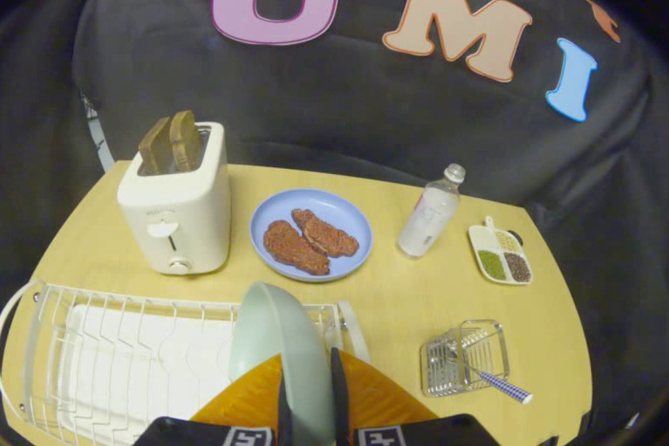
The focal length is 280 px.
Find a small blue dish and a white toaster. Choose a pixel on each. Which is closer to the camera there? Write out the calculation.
Small blue dish: pixel (331, 208), depth ≈ 50.2 cm
White toaster: pixel (176, 204), depth ≈ 27.3 cm
Comparison: 27.3 < 50.2
Closer: white toaster
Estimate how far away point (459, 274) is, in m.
0.459
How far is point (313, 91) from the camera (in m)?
0.525
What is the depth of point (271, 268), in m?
0.412
